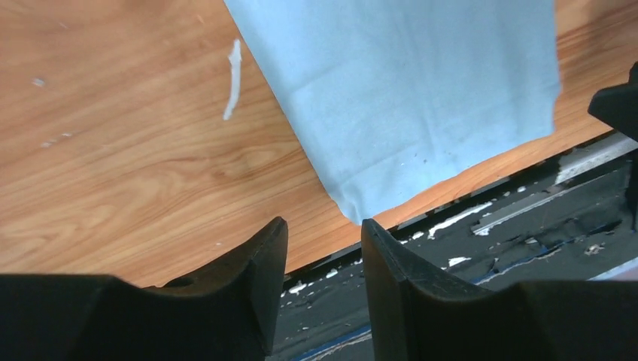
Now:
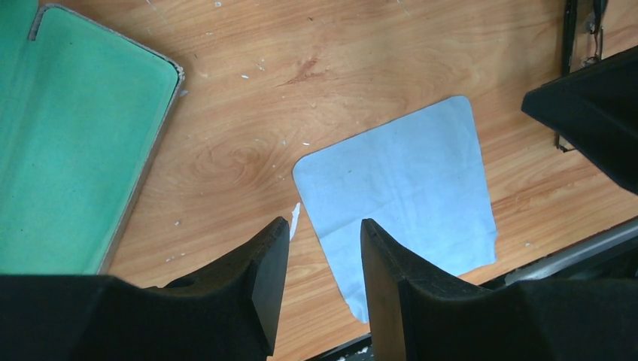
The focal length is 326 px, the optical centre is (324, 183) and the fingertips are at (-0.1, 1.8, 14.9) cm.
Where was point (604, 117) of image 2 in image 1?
out of view
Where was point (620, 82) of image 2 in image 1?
out of view
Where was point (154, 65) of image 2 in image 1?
out of view
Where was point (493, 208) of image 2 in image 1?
[560, 46]
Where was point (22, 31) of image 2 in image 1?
out of view
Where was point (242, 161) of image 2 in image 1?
out of view
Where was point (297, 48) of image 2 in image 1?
out of view
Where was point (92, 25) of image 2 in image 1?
out of view
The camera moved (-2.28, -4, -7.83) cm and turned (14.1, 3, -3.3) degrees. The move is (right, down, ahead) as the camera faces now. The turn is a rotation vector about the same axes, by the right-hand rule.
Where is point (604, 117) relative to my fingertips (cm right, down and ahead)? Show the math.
Same point in image 1: out of view, so can't triangulate
Depth by eye ~ 15.4 cm
Right of the camera ~ 13.4 cm
Down from the camera ~ -3.2 cm
Offset = (right, down, depth) - fingertips = (13.4, -3.2, 15.4) - (-0.1, 1.8, 14.9) = (13.5, -5.0, 0.5) cm
Between the fingers? no
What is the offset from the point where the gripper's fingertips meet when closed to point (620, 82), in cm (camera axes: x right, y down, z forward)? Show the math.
Same point in image 1: out of view, so can't triangulate
Depth by eye ~ 14.3 cm
Right of the camera ~ 13.2 cm
Down from the camera ~ -4.5 cm
Offset = (right, down, depth) - fingertips = (13.2, -4.5, 14.3) - (-0.1, 1.8, 14.9) = (13.3, -6.3, -0.6) cm
Between the fingers? no
